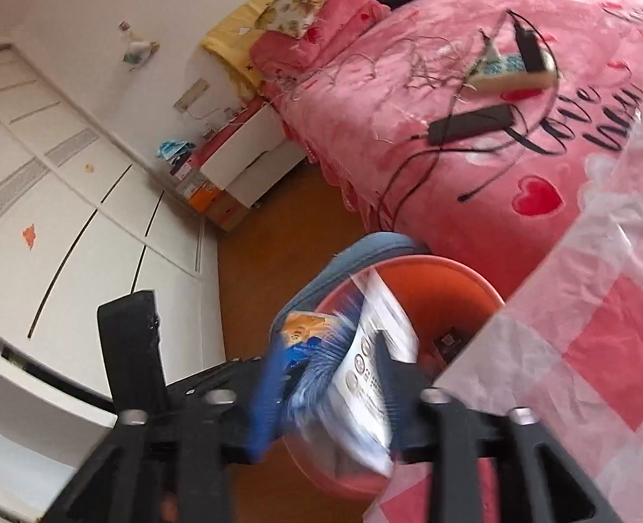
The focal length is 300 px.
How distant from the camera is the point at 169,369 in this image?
918mm

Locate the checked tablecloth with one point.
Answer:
(622, 356)

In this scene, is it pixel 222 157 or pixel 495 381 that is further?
pixel 222 157

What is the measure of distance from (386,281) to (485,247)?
0.107 metres

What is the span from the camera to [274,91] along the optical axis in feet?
4.483

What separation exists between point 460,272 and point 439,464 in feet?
0.676

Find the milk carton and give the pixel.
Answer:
[370, 362]

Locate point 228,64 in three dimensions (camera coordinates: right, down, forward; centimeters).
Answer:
(-56.1, -116.1, 143.6)

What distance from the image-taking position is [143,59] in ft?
4.042

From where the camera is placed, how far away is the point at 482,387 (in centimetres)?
11.7

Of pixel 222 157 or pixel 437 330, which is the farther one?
pixel 222 157

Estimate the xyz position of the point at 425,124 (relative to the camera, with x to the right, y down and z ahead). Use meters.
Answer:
(0.166, -0.223, 0.428)

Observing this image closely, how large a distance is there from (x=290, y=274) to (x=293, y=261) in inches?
2.55

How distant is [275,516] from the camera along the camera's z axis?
69.6 cm

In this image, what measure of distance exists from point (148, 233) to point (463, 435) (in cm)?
158.2

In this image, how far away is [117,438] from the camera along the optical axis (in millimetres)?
53

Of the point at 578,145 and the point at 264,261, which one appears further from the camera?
the point at 264,261

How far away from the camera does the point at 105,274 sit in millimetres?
931

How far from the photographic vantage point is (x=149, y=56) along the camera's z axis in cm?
128.9
